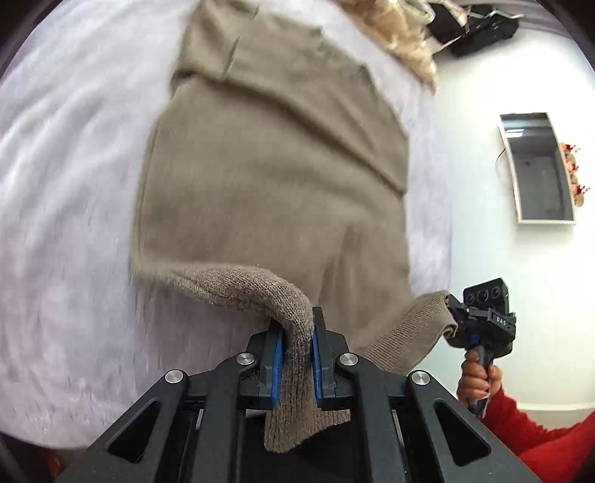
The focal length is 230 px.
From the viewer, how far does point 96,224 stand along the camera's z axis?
12.1 cm

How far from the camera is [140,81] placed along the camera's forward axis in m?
0.137

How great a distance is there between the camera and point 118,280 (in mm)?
139

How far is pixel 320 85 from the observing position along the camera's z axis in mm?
271

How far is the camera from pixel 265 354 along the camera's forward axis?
0.079 meters

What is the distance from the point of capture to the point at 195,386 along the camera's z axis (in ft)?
0.207

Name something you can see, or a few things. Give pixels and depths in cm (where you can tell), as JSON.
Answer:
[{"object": "pale lilac blanket", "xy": [63, 193]}, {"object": "red sleeve", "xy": [541, 438]}, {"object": "taupe knit garment", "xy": [274, 178], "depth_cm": 22.2}, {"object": "white-framed mirror", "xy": [537, 167]}]

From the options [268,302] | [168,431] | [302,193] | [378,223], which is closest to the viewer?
[168,431]

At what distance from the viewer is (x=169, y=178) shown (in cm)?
16.1

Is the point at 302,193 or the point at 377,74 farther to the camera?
the point at 377,74

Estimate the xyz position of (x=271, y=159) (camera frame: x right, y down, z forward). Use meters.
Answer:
(-0.025, -0.081, 0.218)

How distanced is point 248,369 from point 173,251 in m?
0.131

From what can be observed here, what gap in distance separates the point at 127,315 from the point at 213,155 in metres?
0.150

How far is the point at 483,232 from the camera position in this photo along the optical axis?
758 millimetres

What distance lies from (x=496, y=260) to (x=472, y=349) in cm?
74.9

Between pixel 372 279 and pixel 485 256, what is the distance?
806 millimetres

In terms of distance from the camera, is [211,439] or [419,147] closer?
[211,439]

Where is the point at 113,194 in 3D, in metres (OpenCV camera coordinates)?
(-0.136, -0.037, 0.132)
